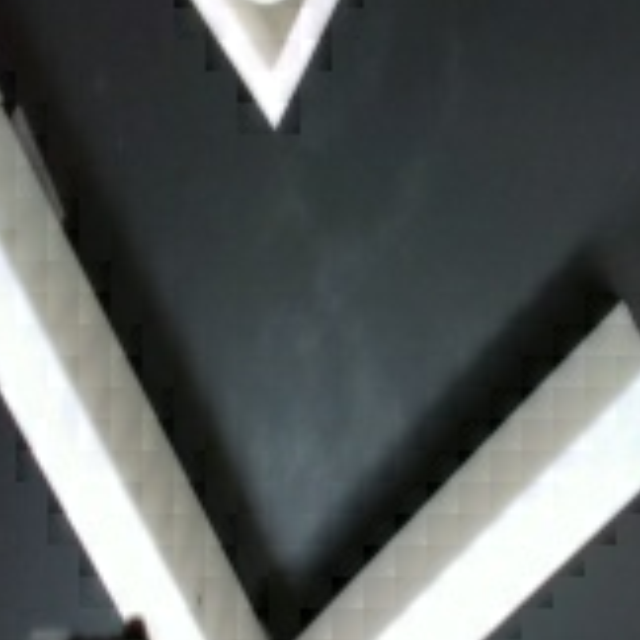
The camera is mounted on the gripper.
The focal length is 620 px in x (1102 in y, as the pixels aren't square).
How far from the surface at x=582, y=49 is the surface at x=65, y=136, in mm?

Roughly 168 millimeters

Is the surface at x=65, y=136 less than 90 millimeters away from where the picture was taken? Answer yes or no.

No

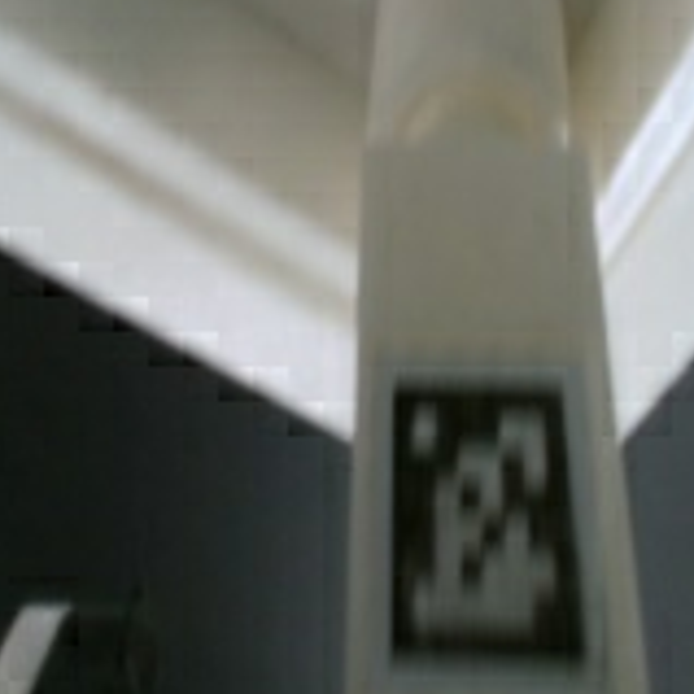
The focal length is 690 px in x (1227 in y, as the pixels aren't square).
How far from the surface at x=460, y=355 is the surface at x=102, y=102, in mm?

Roughly 67 millimeters

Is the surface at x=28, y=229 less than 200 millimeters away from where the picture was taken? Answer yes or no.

Yes

